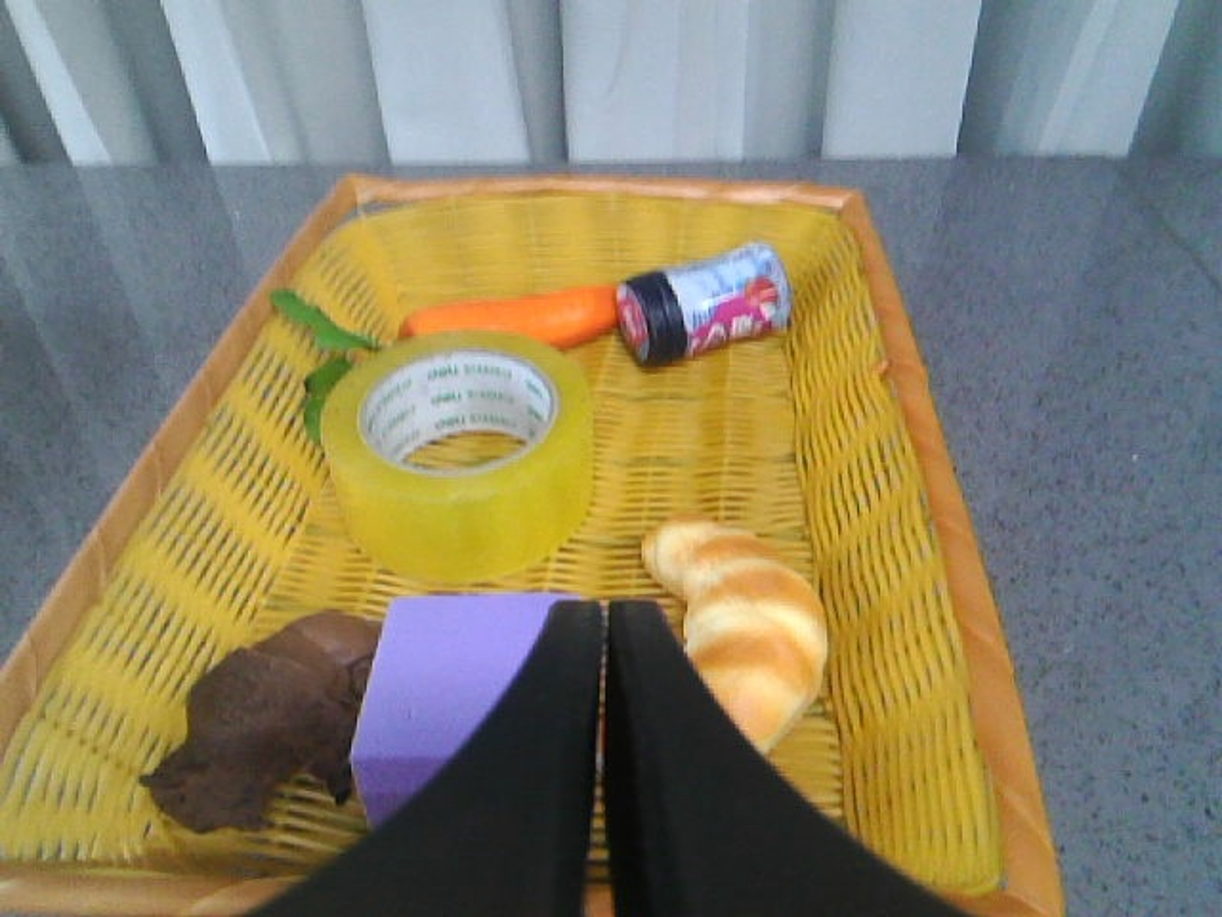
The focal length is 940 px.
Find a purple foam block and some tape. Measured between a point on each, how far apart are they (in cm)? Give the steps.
Purple foam block: at (451, 650), depth ≈ 27.9 cm
Tape: at (451, 524), depth ≈ 35.9 cm
Gap across the image ≈ 3.3 cm
Depth gap = 35.9 - 27.9 = 8.0 cm
Straight-line distance = sqrt(gap across the image^2 + depth gap^2) = sqrt(3.3^2 + 8.0^2) = 8.7 cm
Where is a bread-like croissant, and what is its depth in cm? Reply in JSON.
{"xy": [757, 619], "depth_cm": 31.1}
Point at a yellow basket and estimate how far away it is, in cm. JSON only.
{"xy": [799, 434], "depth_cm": 43.6}
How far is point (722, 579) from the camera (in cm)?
32.9
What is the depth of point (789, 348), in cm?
48.7
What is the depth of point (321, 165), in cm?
67.8
